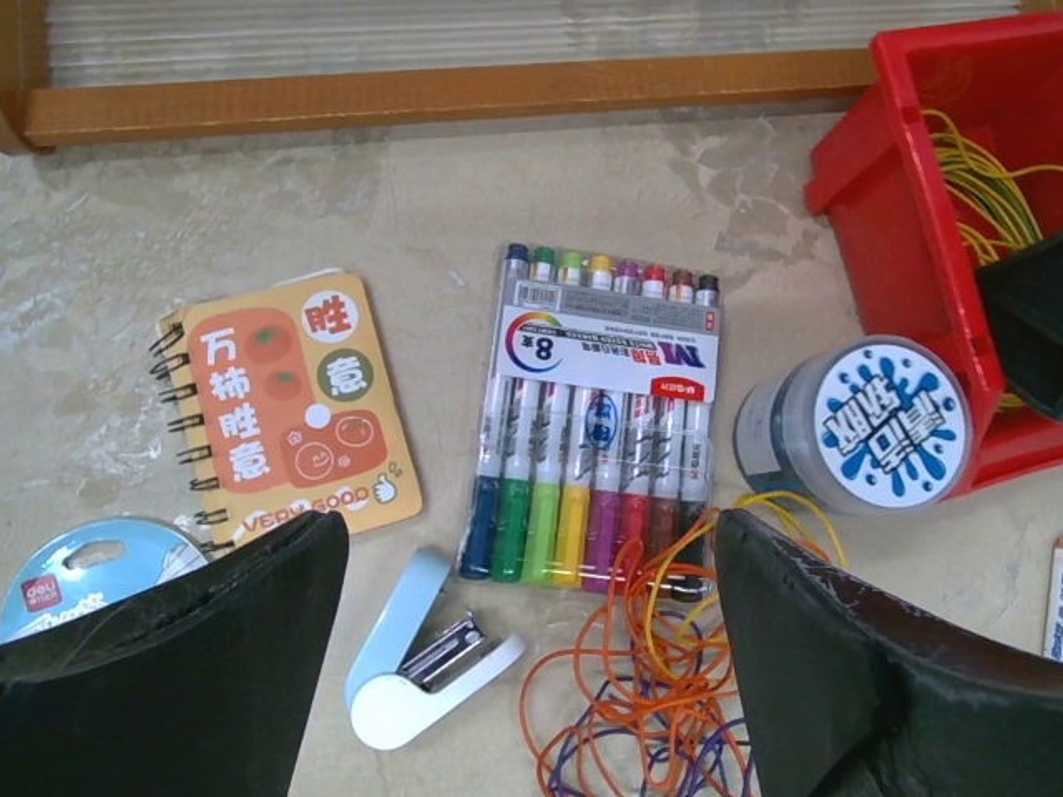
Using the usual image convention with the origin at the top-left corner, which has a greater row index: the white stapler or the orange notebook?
The white stapler.
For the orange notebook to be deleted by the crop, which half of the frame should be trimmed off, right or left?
Left.
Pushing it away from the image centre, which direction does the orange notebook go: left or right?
Left.
